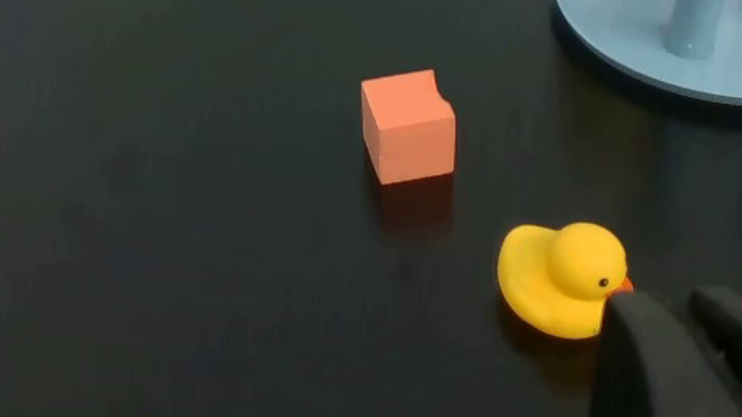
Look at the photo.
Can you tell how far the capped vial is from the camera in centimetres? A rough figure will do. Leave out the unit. not in this picture
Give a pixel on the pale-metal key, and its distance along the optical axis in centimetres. not visible
Find a yellow duck. Give the pixel, then the depth in centimetres. x=562, y=278, 38 centimeters
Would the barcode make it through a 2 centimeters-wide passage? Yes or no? not visible
